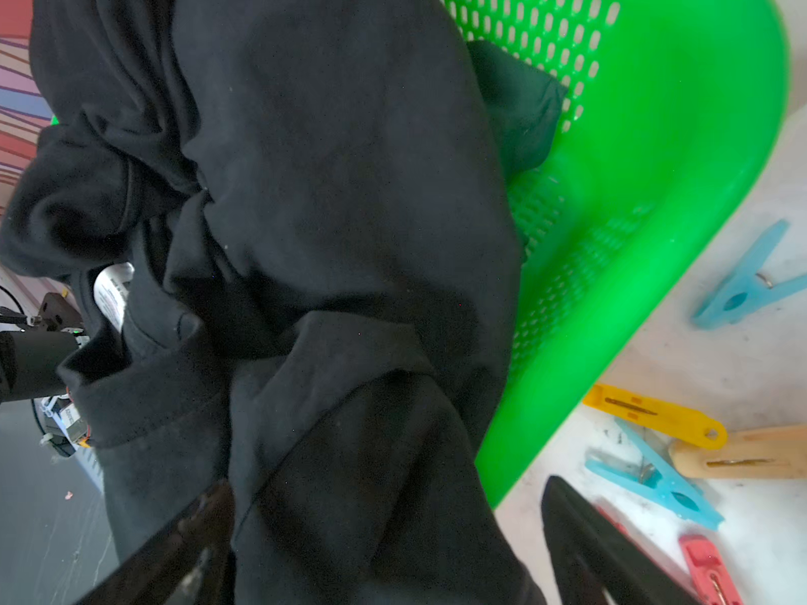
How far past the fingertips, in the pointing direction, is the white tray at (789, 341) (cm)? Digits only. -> 8
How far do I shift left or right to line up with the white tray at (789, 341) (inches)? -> 8 to the right
